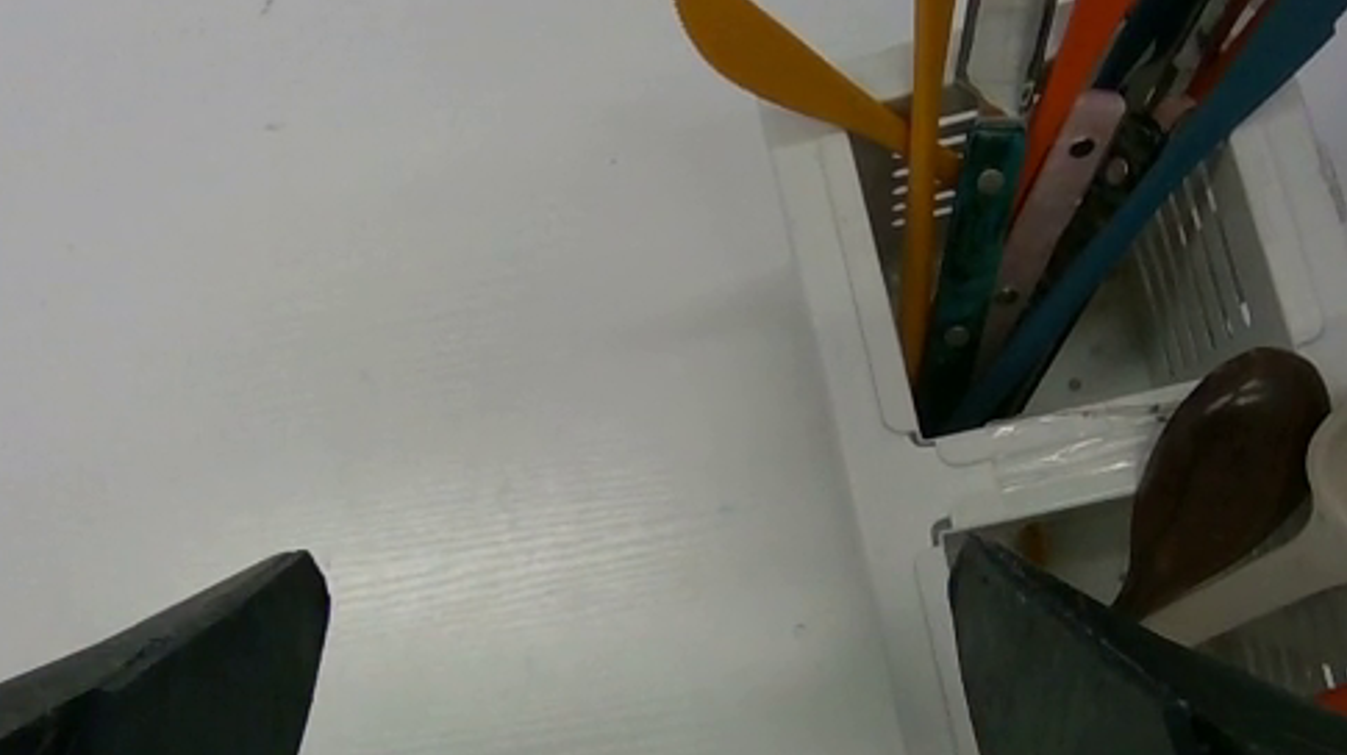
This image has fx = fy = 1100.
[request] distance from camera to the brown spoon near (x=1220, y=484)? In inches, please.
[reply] 8.0 inches
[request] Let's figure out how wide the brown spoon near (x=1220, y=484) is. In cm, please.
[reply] 2.8 centimetres
